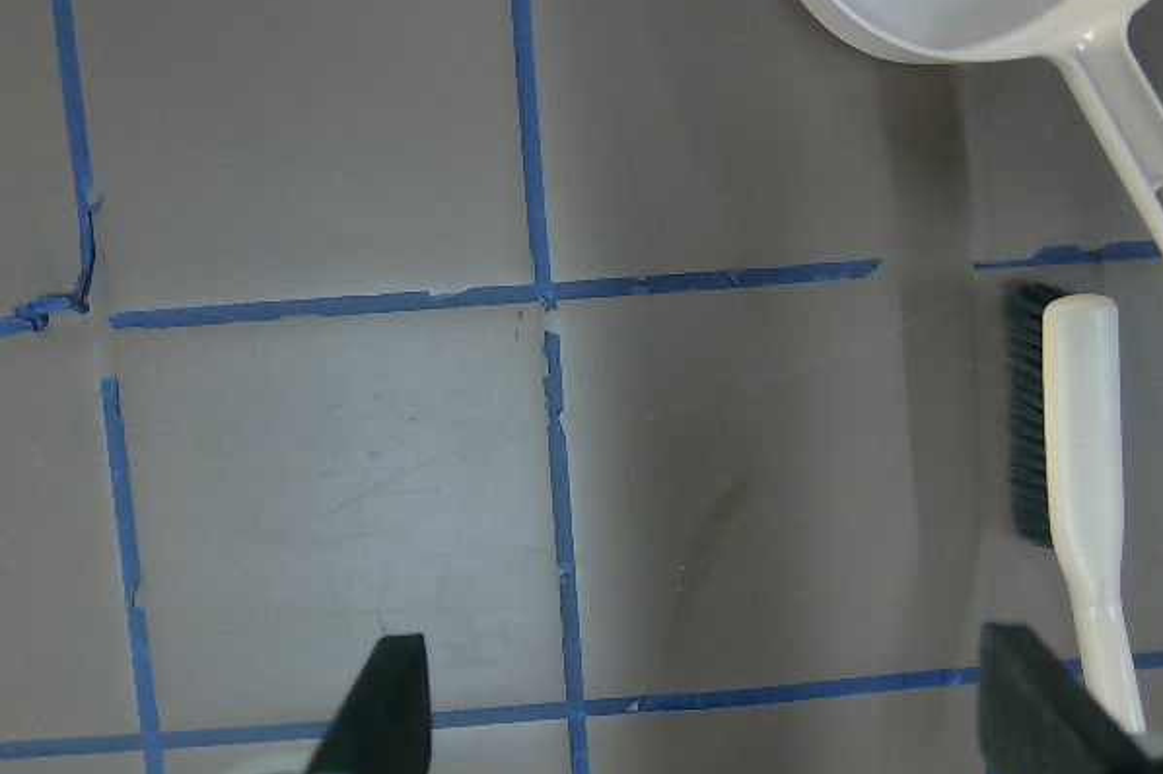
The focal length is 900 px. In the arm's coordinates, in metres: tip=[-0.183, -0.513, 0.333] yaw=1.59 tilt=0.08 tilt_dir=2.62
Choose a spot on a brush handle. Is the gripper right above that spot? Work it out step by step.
Brush handle: at (1082, 321)
Where the gripper would land: (630, 406)
Offset right in the picture ≈ 0.227 m
Offset up in the picture ≈ 0.045 m
Picture right, in the arm's axes = (cos(yaw), sin(yaw)) = (cos(1.59), sin(1.59)) = (-0.019, 1.000)
Picture up, in the arm's axes = (-sin(yaw), cos(yaw)) = (-1.000, -0.019)
Move = offset right · picture right + offset up · picture up = 0.227 · (-0.019, 1.000) + 0.045 · (-1.000, -0.019) = (-0.049, 0.226) m
New position = tip + move = (-0.183, -0.513) + (-0.049, 0.226) = (-0.232, -0.287) m
Distance to move = √((-0.049)² + 0.226²) = 0.231 m
Lined up (within 0.02 m)? 0.231 ≥ 0.02, so no
